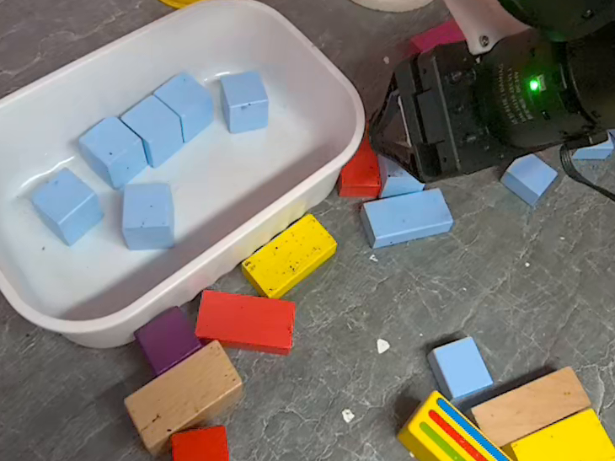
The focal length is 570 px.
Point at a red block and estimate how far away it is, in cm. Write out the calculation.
Pixel: (244, 321)
Opposite edges: (198, 316), (292, 328)
Apparent size = √((292 - 198)² + (328 - 316)²) = 95 px
Actual size ≈ 5.9 cm
Distance from the camera = focal length · actual size / apparent size = 570 · 5.9 / 95 = 35.4 cm
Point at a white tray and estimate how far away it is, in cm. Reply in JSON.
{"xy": [250, 181], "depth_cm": 41.9}
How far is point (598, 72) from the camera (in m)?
0.243
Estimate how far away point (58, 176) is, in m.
0.371
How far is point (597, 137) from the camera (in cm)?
27.2
